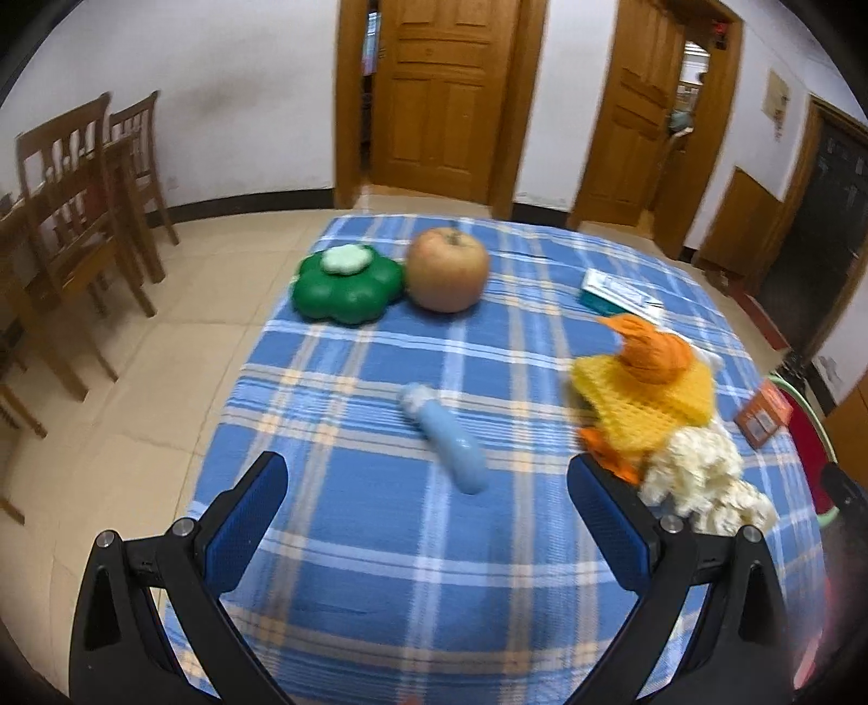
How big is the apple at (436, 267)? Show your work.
Real span ≈ 6.2 cm
Edges: (405, 263), (487, 276)
Apparent span = √((487 - 405)² + (276 - 263)²) = 83 px
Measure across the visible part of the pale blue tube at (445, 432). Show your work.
Real span ≈ 7.2 cm
Edges: (410, 383), (484, 488)
Apparent span = √((484 - 410)² + (488 - 383)²) = 128 px
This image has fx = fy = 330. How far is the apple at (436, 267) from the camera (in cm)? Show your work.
Distance from the camera = focal length · real span / apparent span = 330 · 6.2 / 83 = 24.7 cm
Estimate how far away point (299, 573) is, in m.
0.13
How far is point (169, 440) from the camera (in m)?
0.72
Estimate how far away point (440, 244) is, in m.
0.23
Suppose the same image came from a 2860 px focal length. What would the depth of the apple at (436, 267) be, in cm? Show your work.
Distance from the camera = focal length · real span / apparent span = 2860 · 6.2 / 83 = 213.6 cm
